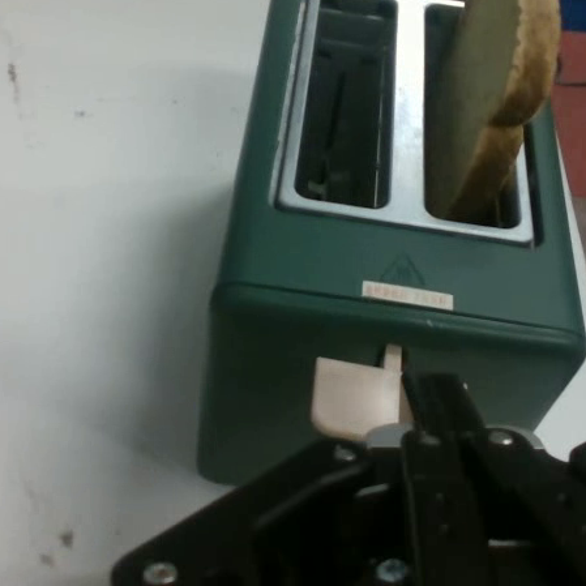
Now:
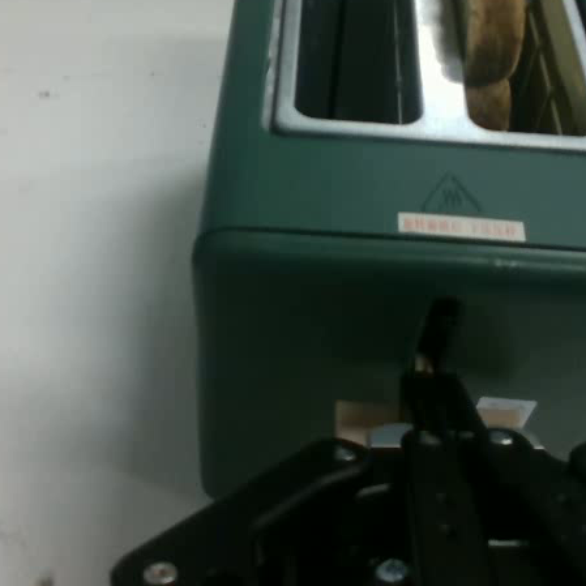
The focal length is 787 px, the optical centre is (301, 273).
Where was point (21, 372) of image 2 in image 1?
[52, 360]
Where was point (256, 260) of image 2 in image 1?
[256, 308]
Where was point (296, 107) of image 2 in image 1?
[295, 187]
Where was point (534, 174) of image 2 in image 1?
[467, 257]
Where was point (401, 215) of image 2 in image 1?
[364, 283]
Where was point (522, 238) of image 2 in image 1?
[451, 307]
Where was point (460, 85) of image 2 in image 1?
[421, 179]
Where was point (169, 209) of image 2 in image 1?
[183, 227]
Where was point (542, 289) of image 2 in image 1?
[462, 345]
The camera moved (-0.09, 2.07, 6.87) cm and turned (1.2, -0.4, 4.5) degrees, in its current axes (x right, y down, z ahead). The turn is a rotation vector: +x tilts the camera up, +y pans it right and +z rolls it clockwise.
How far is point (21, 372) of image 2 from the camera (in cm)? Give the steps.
In image 1: (52, 360)
Lens distortion: small
Corrected for the turn = (52, 360) rotated by (-1.2, 0.4, -4.5) degrees = (66, 396)
Shift in x = 66 - 21 = 45 px
Pixels from centre = 66 - 301 = -235 px
Depth = (focal length · move right - pixels from centre · move ahead) / shift = (787 · (-0.09) - (-235) · 6.87) / 45 = (-70.83 - (-1614.45)) / 45 = 1543.62 / 45 = 34.3 cm
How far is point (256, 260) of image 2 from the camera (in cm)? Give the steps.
In image 1: (256, 308)
Lens distortion: small
Corrected for the turn = (256, 308) rotated by (-1.2, 0.4, -4.5) degrees = (265, 328)
Shift in y = 328 - 260 = 68 px
Pixels from centre = 328 - 273 = 55 px
Depth = (focal length · move down - pixels from centre · move ahead) / shift = (787 · 2.07 - 55 · 6.87) / 68 = (1629.09 - 377.85) / 68 = 1251.24 / 68 = 18.4 cm
